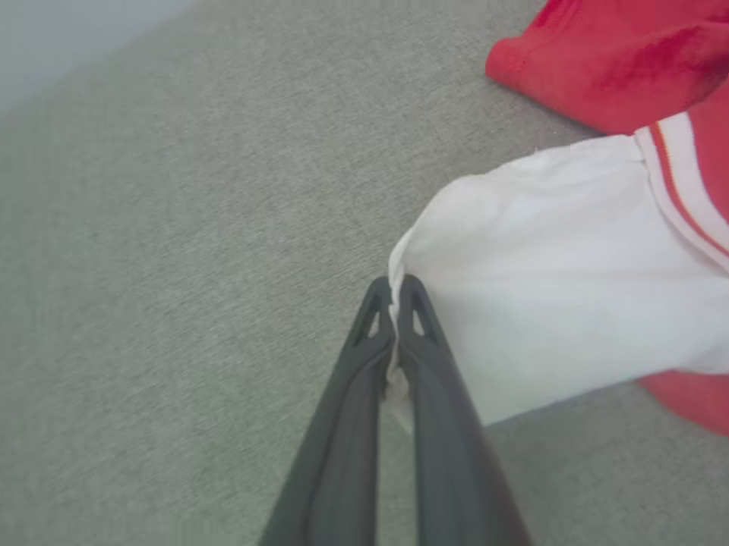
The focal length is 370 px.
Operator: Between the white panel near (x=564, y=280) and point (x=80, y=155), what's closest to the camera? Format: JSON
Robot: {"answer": "white panel near (x=564, y=280)"}
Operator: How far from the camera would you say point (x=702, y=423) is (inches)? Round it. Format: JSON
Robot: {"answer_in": 5}
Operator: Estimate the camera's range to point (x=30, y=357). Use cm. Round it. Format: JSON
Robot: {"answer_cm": 20}
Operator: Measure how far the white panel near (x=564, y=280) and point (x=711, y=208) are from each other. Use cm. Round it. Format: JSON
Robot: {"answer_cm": 6}
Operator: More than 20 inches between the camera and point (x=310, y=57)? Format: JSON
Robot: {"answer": false}
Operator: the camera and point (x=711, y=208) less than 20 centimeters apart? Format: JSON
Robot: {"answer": true}
